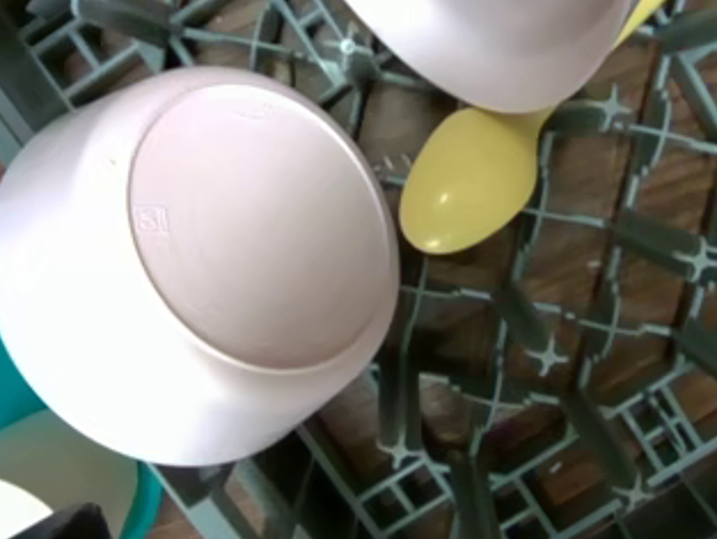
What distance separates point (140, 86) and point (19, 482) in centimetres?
13.6

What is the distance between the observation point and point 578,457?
0.32 meters

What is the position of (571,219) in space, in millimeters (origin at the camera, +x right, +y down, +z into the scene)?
(87, -21, 297)

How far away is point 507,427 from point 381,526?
0.07 m

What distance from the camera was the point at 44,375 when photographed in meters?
0.20

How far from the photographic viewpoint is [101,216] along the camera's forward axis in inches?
7.14

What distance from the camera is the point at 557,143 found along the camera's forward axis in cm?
29.2

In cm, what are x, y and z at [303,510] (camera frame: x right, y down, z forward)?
(-2.0, 8.8, 27.5)

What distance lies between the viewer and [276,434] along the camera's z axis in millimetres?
214

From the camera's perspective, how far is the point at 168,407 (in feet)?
0.64

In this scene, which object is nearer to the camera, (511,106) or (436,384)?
(511,106)

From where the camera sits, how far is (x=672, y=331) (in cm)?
30.0

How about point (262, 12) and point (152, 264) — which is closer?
point (152, 264)

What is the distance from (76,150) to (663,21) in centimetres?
21.6

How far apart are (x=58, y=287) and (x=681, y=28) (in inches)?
9.32

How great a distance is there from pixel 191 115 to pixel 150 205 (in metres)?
0.03

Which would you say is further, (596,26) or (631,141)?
(631,141)

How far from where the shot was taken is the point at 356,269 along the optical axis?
21.8 cm

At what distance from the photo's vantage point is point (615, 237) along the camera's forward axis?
297 mm

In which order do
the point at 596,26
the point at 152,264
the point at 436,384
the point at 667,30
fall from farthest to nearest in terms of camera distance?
the point at 436,384, the point at 667,30, the point at 152,264, the point at 596,26

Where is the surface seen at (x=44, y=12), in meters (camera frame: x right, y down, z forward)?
(-0.116, -0.095, 0.285)

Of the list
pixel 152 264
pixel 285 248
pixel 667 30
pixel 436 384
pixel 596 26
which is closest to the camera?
pixel 596 26

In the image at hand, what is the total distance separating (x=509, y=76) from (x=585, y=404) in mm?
170
